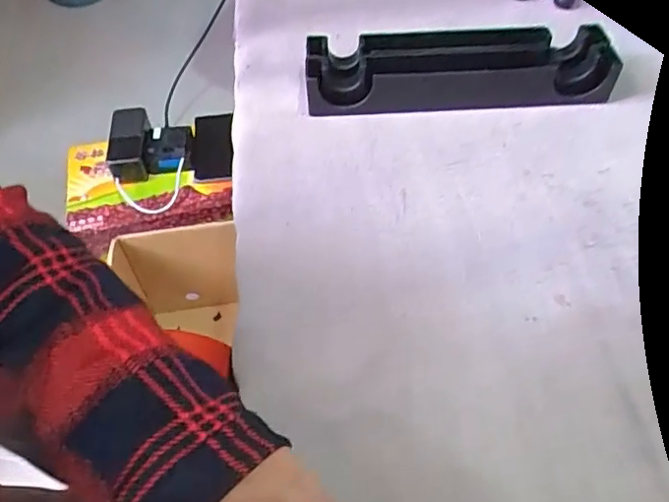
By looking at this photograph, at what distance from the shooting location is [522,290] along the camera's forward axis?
29.2 cm

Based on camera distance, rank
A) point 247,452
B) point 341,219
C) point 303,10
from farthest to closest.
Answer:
point 303,10
point 341,219
point 247,452

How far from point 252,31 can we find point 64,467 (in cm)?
35.6

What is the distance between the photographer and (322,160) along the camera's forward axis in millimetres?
361

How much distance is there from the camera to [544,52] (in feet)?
1.28

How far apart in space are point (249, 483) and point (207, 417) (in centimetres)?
2.6

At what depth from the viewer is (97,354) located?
0.20 meters

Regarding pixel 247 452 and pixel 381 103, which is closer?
pixel 247 452

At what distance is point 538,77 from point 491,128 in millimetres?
44

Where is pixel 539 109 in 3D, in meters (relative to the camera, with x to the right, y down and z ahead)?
(0.141, -0.097, 0.398)

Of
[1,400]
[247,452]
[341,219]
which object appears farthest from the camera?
[341,219]

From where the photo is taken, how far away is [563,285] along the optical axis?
29.5cm

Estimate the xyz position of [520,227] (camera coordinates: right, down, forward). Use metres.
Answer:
(0.103, -0.013, 0.320)

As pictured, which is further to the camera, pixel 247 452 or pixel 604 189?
pixel 604 189

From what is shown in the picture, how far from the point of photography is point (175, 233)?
2.598ft

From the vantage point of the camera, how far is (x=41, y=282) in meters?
0.21

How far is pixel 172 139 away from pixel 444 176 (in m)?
0.72

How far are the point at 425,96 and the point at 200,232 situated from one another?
48.1 cm

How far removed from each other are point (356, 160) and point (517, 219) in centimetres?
10.3

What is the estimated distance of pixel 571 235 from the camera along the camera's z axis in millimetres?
316

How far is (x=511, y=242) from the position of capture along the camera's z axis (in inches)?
12.30

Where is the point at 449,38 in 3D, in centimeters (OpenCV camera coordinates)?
(7.9, -14.6, 40.0)

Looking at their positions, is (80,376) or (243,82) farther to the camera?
(243,82)
